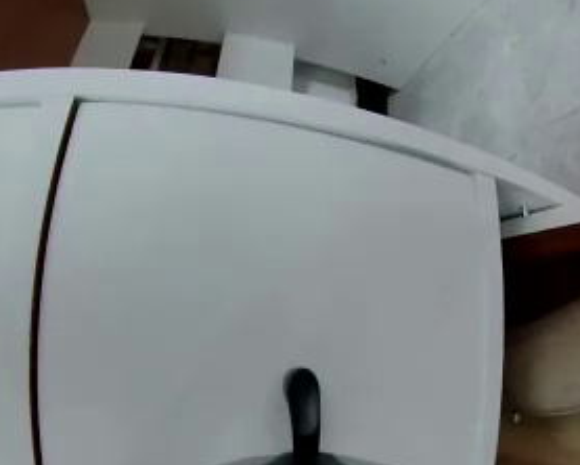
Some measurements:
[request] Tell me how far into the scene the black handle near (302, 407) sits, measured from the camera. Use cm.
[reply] 9.4
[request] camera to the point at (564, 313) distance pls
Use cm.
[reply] 17.3
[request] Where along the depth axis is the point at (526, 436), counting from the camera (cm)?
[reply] 19.7
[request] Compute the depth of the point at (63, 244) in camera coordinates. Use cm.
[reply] 9.0
